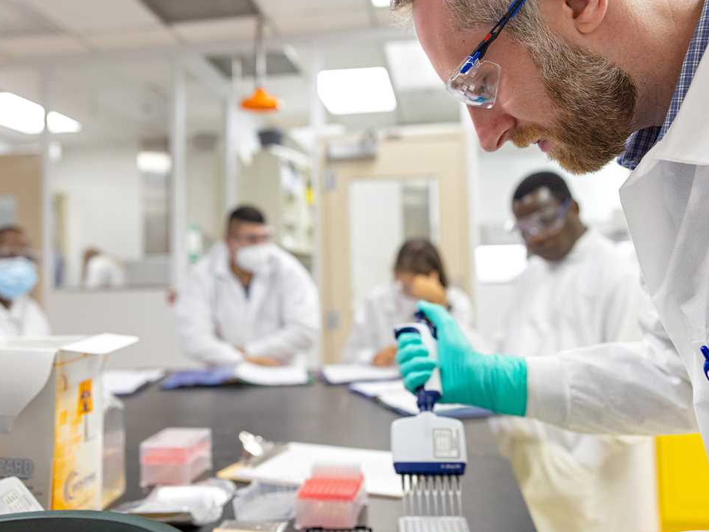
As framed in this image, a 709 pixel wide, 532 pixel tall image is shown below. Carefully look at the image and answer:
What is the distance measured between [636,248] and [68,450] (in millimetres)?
817

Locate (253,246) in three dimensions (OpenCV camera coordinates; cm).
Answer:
(-50, -10, 315)

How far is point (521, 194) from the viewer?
2302 millimetres

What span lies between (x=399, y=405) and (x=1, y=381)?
111 cm

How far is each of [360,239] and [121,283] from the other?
76.7 inches

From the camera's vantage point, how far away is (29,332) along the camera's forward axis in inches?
108

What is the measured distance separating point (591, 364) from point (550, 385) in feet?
0.26

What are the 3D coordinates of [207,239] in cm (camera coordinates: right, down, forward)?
(-119, -22, 510)

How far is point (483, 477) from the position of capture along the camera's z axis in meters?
1.16

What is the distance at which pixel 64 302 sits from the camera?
179 inches

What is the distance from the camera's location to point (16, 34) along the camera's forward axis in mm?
4124

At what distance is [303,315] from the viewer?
123 inches

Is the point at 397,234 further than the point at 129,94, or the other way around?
the point at 129,94

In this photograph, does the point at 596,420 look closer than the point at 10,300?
Yes

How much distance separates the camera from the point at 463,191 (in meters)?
4.13

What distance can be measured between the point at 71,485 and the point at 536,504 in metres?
1.40

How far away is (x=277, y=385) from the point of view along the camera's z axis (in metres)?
2.21

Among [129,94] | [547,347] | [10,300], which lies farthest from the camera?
[129,94]

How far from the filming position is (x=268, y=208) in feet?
16.7

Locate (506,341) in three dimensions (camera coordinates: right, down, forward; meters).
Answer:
(0.54, 0.27, 2.34)

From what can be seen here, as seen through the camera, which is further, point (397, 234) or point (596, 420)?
point (397, 234)

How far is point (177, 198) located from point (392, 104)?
201cm

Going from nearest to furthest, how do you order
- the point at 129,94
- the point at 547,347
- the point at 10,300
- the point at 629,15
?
the point at 629,15
the point at 547,347
the point at 10,300
the point at 129,94
